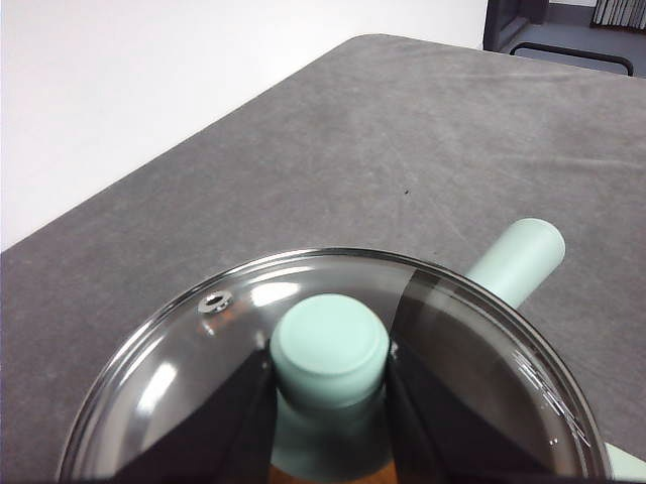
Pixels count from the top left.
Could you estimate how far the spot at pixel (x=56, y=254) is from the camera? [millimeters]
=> roughly 430 mm
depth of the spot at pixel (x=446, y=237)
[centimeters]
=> roughly 41 cm
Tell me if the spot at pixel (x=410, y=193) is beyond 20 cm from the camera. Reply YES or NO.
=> YES
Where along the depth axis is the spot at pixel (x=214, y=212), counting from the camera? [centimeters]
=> roughly 46 cm
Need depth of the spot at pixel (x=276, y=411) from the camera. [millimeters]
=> roughly 109 mm
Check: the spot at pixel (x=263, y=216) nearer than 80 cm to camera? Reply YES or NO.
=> YES
